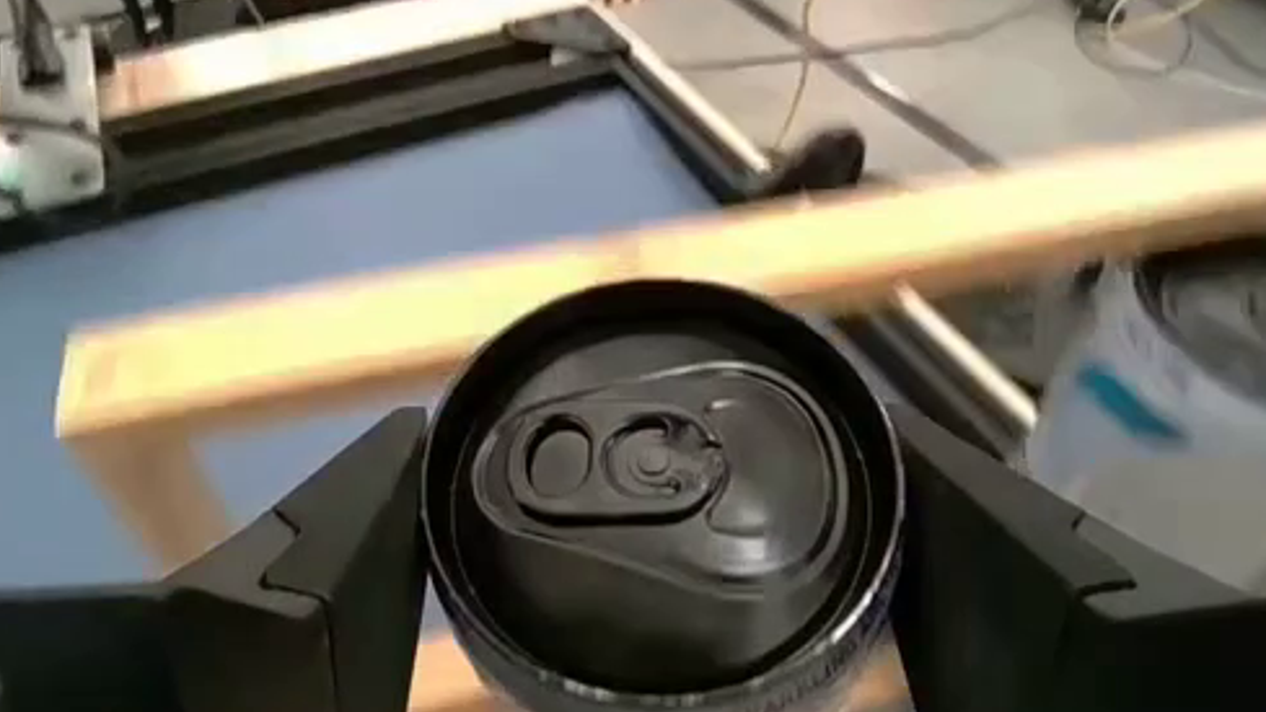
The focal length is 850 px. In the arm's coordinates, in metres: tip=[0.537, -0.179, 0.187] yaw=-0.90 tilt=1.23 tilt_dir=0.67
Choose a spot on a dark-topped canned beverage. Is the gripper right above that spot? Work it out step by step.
Dark-topped canned beverage: pixel (635, 472)
Where the gripper would land: (645, 449)
Gap right in the image ≈ -0.003 m
Gap up in the image ≈ -0.015 m
Image right, in the arm's axes = (cos(yaw), sin(yaw)) = (cos(-0.90), sin(-0.90)) = (0.622, -0.783)
Image up, in the arm's axes = (-sin(yaw), cos(yaw)) = (0.783, 0.622)
Move = gap right × image right + gap up × image up = -0.003 × (0.622, -0.783) + (-0.015) × (0.783, 0.622) = (-0.014, -0.007) m
Goal = tip + move = (0.537, -0.179) + (-0.014, -0.007) = (0.523, -0.186) m
Distance to move = √((-0.014)² + (-0.007)²) = 0.016 m
Lined up (within 0.02 m)? 0.016 < 0.02, so yes
